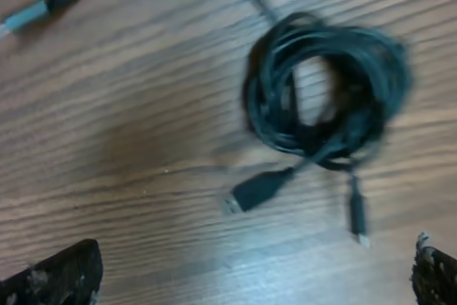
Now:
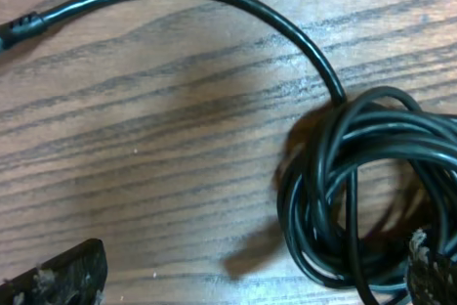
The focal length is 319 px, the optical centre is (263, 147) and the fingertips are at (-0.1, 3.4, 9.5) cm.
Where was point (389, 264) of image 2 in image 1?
[328, 138]
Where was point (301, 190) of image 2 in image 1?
[256, 90]
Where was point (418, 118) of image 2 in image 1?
[326, 30]
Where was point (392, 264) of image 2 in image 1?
[330, 138]
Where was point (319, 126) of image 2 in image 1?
[263, 42]
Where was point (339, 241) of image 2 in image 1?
[288, 122]
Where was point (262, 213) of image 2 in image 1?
[236, 116]
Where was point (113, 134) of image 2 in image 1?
[125, 70]
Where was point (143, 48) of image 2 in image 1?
[138, 6]
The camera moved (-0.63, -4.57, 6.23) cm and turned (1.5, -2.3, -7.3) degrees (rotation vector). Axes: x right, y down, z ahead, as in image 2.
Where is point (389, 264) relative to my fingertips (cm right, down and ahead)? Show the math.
Match in image 1: (328, 138)
Lens distortion: small
With the camera's turn undone = (328, 138) rotated by (-1.5, 2.3, 7.3) degrees = (342, 156)
Disparity in y = 156 - 264 = -108 px
Pixels from centre = 156 - 147 = 9 px
Depth = (focal length * move down - pixels from centre * move ahead) / disparity = (319 * (-4.57) - 9 * 6.23) / (-108) = (-1457.83 - 56.07) / (-108) = -1513.9 / (-108) = 14.0 cm
Right of the camera = (x - centre x) * depth / focal length = (389 - 263) * 14.0 / 319 = 5.5 cm
Down from the camera = (y - centre y) * depth / focal length = (264 - 147) * 14.0 / 319 = 5.1 cm
From the fingertips = (right, down, depth) - fingertips = (5.5, 5.1, 14.0) - (-0.1, 3.4, 9.5) = (5.6, 1.7, 4.5) cm
Would the fingertips close on that exact spot? no
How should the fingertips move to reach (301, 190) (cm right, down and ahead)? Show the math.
Match in image 1: (256, 90)
Lens distortion: small
With the camera's turn undone = (256, 90) rotated by (-1.5, 2.3, 7.3) degrees = (276, 99)
Disparity in y = 99 - 190 = -91 px
Pixels from centre = 99 - 147 = -48 px
Depth = (focal length * move down - pixels from centre * move ahead) / disparity = (319 * (-4.57) - (-48) * 6.23) / (-91) = (-1457.83 - (-299.04)) / (-91) = -1158.79 / (-91) = 12.7 cm
Right of the camera = (x - centre x) * depth / focal length = (301 - 263) * 12.7 / 319 = 1.5 cm
Down from the camera = (y - centre y) * depth / focal length = (190 - 147) * 12.7 / 319 = 1.7 cm
From the fingertips = (right, down, depth) - fingertips = (1.5, 1.7, 12.7) - (-0.1, 3.4, 9.5) = (1.6, -1.7, 3.2) cm
Would the fingertips close on that exact spot? no
